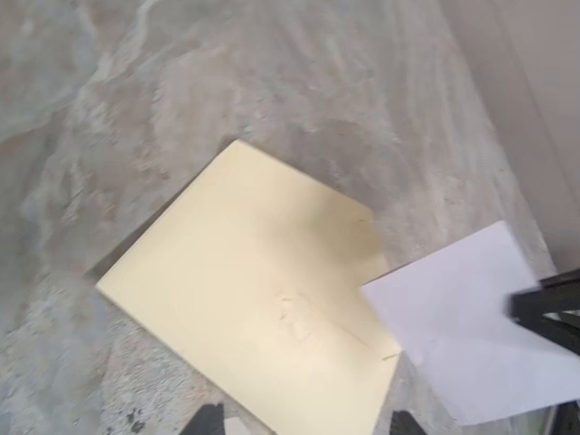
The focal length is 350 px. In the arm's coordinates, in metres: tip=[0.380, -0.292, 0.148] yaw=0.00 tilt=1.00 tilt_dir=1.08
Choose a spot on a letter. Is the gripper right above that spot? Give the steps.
Letter: at (469, 325)
Where the gripper would land: (157, 395)
Gap right in the image ≈ 0.144 m
Gap up in the image ≈ 0.034 m
Image right, in the arm's axes = (cos(yaw), sin(yaw)) = (cos(0.00), sin(0.00)) = (1.000, 0.000)
Image up, in the arm's axes = (-sin(yaw), cos(yaw)) = (0.000, 1.000)
Move = gap right × image right + gap up × image up = 0.144 × (1.000, 0.000) + 0.034 × (0.000, 1.000) = (0.144, 0.034) m
Goal = tip + move = (0.380, -0.292) + (0.144, 0.034) = (0.524, -0.258) m
Distance to move = √(0.144² + 0.034²) = 0.148 m
Lined up (within 0.02 m)? 0.148 ≥ 0.02, so no
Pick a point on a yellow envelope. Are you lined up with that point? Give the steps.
Yellow envelope: at (255, 287)
Where the gripper would land: (157, 395)
Gap right in the image ≈ 0.055 m
Gap up in the image ≈ 0.061 m
Image right, in the arm's axes = (cos(yaw), sin(yaw)) = (cos(0.00), sin(0.00)) = (1.000, 0.000)
Image up, in the arm's axes = (-sin(yaw), cos(yaw)) = (0.000, 1.000)
Move = gap right × image right + gap up × image up = 0.055 × (1.000, 0.000) + 0.061 × (0.000, 1.000) = (0.055, 0.061) m
Goal = tip + move = (0.380, -0.292) + (0.055, 0.061) = (0.435, -0.231) m
Distance to move = √(0.055² + 0.061²) = 0.082 m
Lined up (within 0.02 m)? 0.082 ≥ 0.02, so no
